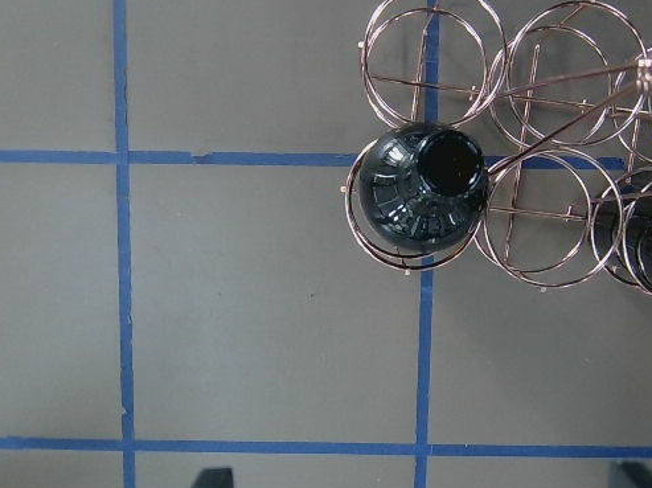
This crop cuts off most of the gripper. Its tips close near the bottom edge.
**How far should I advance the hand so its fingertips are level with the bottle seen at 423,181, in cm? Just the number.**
8.2

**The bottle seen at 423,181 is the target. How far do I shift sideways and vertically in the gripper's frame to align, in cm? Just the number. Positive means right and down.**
0.8, -7.8

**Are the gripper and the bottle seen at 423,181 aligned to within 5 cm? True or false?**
false

